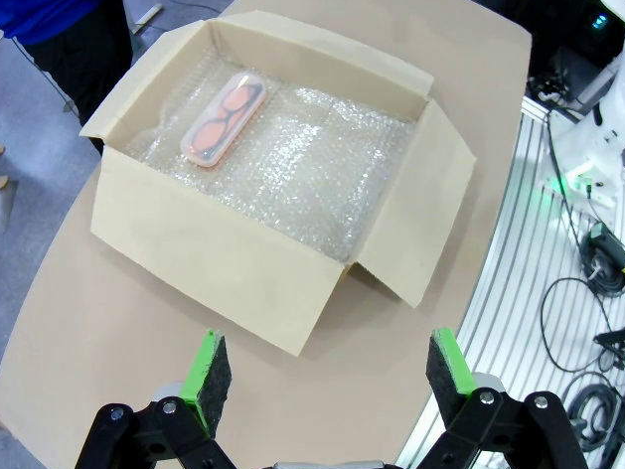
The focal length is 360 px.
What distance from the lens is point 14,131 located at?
1560 millimetres

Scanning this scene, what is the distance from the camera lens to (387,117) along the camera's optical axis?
0.51 metres

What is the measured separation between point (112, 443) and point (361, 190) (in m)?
0.45

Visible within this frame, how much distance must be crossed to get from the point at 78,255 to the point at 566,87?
2289 millimetres

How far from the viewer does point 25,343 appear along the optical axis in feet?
1.37

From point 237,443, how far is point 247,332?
0.15 m

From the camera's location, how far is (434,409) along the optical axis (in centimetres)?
53.2

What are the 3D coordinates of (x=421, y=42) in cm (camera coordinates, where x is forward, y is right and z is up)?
(59.4, 20.6, 36.5)

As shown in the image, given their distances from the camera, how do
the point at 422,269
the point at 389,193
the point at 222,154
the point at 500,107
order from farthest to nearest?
the point at 500,107, the point at 222,154, the point at 422,269, the point at 389,193

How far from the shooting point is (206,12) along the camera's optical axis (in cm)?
177.4

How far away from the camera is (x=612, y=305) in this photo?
0.61 metres

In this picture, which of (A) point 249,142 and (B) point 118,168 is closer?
(B) point 118,168

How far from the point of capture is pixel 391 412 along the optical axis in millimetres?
416

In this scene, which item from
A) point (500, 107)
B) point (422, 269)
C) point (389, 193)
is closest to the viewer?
point (389, 193)

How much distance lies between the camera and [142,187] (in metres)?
0.40

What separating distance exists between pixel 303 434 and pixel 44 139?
2.01 m

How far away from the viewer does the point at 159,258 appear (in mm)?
421

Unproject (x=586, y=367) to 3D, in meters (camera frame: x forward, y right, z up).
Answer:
(0.564, 0.581, -0.278)

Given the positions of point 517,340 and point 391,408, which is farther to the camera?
point 517,340

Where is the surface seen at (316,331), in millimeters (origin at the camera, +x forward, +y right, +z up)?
(444, 5, -122)

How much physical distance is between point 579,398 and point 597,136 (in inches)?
21.35

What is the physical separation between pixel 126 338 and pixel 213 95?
385mm
